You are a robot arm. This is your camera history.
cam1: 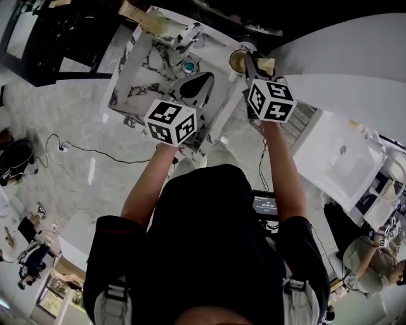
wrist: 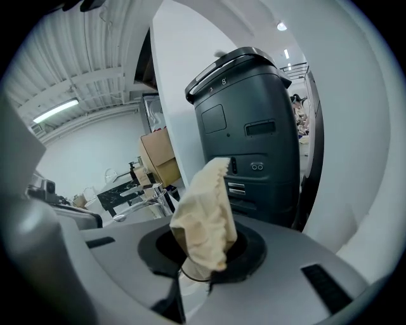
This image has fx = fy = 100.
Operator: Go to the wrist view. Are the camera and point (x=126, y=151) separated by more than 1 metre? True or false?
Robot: true
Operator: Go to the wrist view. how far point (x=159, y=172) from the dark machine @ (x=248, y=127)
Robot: 0.719 metres
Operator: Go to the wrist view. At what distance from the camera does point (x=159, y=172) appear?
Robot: 0.755 metres
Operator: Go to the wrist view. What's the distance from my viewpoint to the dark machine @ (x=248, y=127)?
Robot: 0.360 metres
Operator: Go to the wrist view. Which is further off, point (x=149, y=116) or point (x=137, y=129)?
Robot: point (x=137, y=129)
